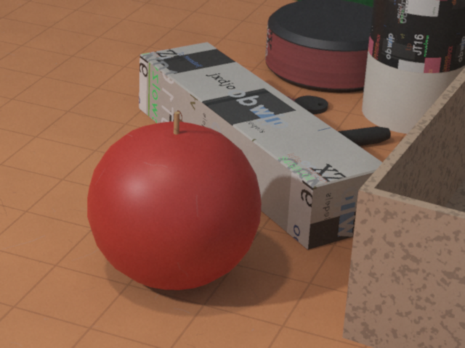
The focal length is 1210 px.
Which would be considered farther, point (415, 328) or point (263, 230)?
point (263, 230)

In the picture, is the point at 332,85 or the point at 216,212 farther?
the point at 332,85

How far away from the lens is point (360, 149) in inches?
24.39

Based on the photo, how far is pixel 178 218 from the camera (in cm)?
52.0

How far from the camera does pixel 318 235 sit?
599 millimetres

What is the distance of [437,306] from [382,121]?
23.6 cm

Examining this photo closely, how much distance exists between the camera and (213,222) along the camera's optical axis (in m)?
0.525

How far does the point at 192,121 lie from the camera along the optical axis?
0.677m

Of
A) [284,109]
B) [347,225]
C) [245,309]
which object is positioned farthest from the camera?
[284,109]

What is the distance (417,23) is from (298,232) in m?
0.161

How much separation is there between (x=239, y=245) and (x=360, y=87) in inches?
10.08

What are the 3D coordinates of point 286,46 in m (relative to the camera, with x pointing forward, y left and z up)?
(0.765, -0.034, 0.081)

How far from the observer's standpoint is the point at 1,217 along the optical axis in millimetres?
615

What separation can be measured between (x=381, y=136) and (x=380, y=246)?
204 millimetres

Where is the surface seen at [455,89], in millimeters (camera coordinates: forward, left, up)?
(597, -110, 42)

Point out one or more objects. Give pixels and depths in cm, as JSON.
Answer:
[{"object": "can", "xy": [320, 44], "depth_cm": 75.4}, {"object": "plug", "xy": [367, 135], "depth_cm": 70.0}]

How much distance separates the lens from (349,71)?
759mm

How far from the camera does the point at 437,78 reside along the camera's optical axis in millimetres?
706
